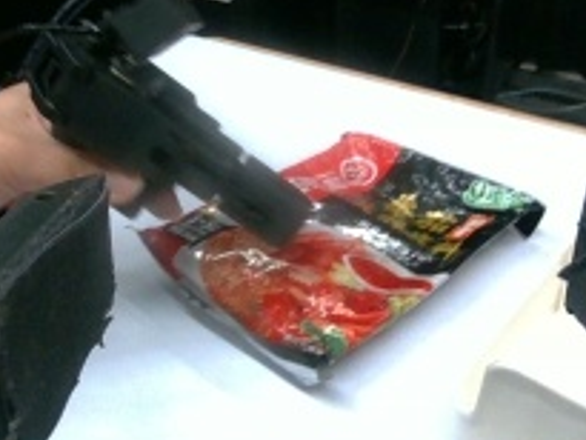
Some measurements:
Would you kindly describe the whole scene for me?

A shiny, colourful packet with a picture of food on it lies on a white surface. A hand at the left holds a black device over it, and dark gripper parts show at the sides. The background beyond the surface is mostly dark.

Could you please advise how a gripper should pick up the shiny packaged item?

Gently, by an edge, without squeezing hard.

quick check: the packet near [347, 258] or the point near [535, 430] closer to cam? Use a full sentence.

Looking at the packet near [347, 258] and the point near [535, 430], what sits nearer the lens is the point near [535, 430].

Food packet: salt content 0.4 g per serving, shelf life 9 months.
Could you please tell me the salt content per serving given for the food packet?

The salt content is given as 0.4 g per serving.

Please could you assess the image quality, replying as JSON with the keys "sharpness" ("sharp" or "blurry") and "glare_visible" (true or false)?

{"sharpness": "blurry", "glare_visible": true}

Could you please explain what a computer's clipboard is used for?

A clipboard temporarily holds copied or cut data so that it can be pasted elsewhere.

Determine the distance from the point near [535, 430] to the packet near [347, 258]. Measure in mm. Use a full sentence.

The straight-line distance between the point near [535, 430] and the packet near [347, 258] is 153 millimetres.

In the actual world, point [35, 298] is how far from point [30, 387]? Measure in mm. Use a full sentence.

Measured in 3D, the distance from point [35, 298] to point [30, 387] is 11 millimetres.

